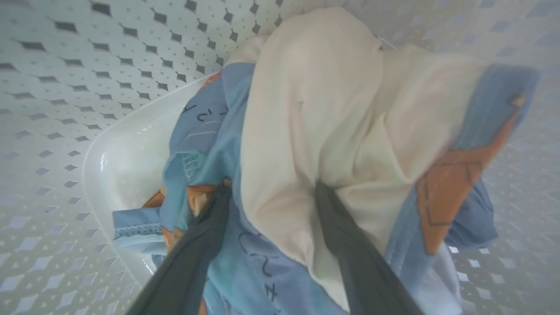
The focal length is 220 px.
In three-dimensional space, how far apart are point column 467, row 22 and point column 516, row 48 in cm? about 4.7 centimetres
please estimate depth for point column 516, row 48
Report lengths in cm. about 15.3 centimetres
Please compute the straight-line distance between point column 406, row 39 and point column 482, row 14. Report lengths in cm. about 6.6 centimetres
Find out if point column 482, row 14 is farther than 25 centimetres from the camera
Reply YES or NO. NO
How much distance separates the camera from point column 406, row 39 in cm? about 14.4 centimetres
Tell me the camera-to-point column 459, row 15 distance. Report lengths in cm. about 14.6 centimetres
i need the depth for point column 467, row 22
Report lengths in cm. about 14.8 centimetres
